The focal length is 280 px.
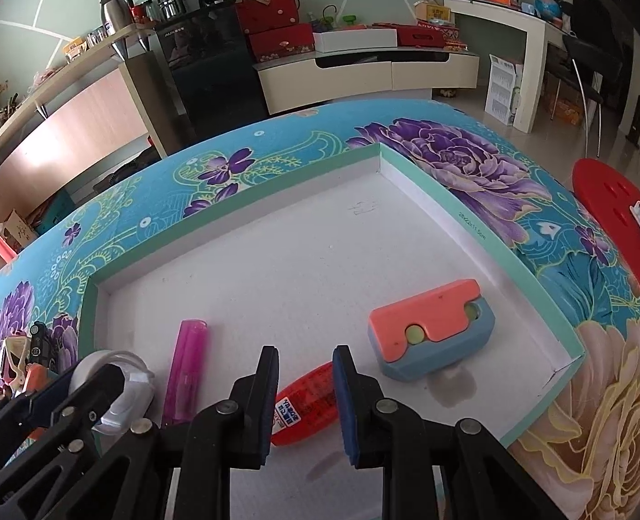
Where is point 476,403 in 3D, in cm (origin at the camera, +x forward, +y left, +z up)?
(12.1, -8.7, -7.6)

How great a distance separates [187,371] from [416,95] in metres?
1.665

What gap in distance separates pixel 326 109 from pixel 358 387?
0.360 m

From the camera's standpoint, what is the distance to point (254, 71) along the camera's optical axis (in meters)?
0.965

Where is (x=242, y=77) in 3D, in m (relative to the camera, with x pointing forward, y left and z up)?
(0.956, 0.303, 0.769)

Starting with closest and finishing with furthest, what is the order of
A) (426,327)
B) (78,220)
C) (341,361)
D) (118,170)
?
(341,361), (426,327), (78,220), (118,170)

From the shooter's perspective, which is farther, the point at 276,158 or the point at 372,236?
the point at 276,158

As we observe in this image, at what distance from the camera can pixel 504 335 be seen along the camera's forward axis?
14.2 cm

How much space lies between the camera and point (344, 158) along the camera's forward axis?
0.232 meters

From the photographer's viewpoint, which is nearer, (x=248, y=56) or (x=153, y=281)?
(x=153, y=281)

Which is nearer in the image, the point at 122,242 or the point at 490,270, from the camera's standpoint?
the point at 490,270

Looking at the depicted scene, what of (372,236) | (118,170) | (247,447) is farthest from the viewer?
(118,170)

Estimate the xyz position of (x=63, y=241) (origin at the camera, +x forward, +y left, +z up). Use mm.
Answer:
(270, 360, 36)

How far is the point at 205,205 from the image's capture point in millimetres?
258

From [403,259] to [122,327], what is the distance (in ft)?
0.732

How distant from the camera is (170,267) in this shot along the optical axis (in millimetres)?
211

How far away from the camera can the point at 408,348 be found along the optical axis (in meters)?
0.129

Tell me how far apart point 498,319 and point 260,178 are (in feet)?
0.792

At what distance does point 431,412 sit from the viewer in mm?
123

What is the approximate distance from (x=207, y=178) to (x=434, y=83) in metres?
1.535

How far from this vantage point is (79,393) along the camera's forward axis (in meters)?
0.080

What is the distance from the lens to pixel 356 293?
175 mm

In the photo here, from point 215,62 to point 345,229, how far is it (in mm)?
1098
